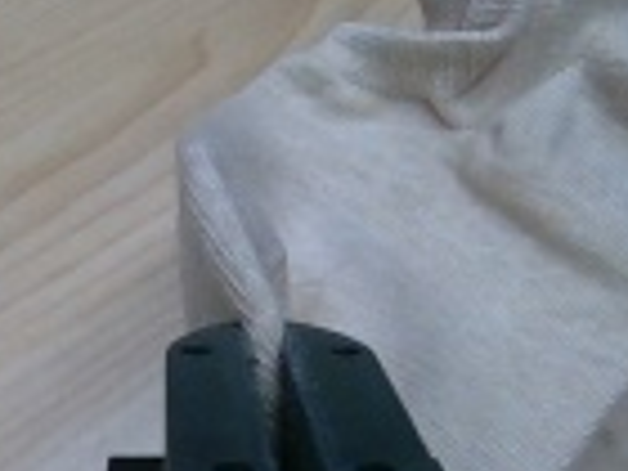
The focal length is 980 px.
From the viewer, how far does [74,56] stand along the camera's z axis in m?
0.282

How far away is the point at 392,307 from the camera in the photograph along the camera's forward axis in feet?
0.494

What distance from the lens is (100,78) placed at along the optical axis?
10.82 inches

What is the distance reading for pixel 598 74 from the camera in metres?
0.181

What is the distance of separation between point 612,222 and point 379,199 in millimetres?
37

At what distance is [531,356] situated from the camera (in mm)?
144

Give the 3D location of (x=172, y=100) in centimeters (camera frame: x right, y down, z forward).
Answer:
(-4.0, -3.7, 27.0)

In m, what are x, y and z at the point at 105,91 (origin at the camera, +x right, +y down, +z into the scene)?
(-0.058, -0.040, 0.270)

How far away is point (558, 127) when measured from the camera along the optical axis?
0.579 ft

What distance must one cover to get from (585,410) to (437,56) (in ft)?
0.243

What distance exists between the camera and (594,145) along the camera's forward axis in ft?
0.573

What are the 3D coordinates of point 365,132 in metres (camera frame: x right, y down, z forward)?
(0.008, -0.018, 0.179)

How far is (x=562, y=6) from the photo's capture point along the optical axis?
18.3 cm

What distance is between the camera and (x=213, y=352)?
3.89 inches
